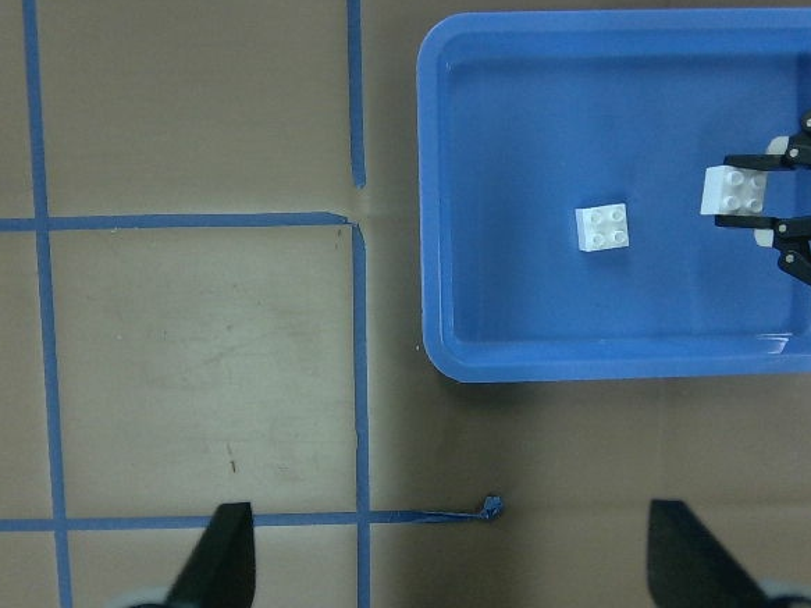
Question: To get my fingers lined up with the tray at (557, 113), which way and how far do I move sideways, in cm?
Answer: right: 10.1 centimeters

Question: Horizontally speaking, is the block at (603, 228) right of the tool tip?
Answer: yes

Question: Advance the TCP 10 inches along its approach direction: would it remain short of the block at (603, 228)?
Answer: yes

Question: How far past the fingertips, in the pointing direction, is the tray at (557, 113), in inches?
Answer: 13.8 inches

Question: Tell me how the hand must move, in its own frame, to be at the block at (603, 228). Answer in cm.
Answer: right: 13.3 centimeters / up: 5.6 centimeters / forward: 32.9 centimeters

